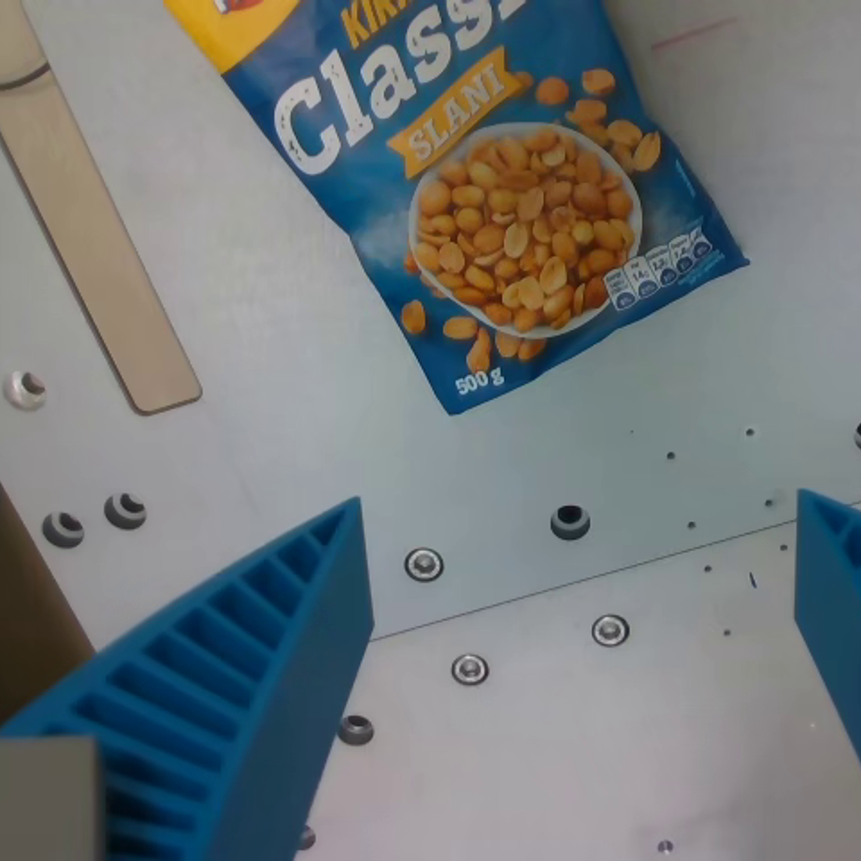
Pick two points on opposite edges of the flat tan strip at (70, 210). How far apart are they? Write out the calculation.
Physical size ≈ 3.1 cm
Edge pixels: (41, 225), (108, 193)
Size in the image = √((108 - 41)² + (225 - 193)²) = 74 px
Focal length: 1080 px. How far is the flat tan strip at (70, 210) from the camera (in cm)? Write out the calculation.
Depth = focal length × physical size / size in the image = 1080 × 3.1 / 74 = 45.2 cm
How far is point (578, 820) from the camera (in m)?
0.58
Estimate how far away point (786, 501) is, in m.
0.51
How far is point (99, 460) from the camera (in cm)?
48.8
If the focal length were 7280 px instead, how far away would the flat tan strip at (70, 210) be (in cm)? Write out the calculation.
Depth = focal length × physical size / size in the image = 7280 × 3.1 / 74 = 305.0 cm
